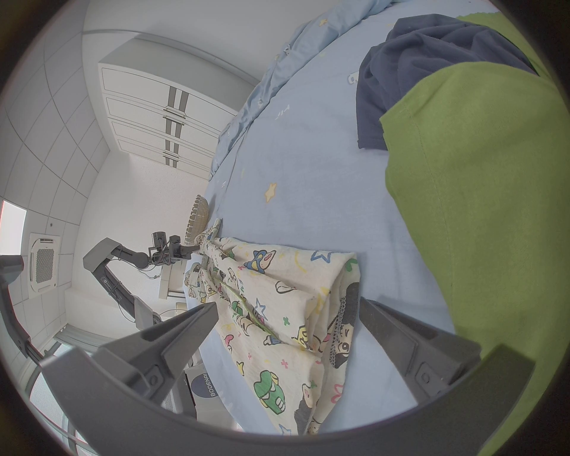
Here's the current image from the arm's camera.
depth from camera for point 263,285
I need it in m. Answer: 0.144 metres.
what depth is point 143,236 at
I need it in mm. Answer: 2398 millimetres.
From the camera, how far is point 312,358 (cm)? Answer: 8.7 centimetres.
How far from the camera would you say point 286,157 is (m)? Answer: 0.243 metres.
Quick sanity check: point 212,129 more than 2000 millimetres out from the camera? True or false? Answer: False.
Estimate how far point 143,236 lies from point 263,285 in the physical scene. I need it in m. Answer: 3.581 metres.
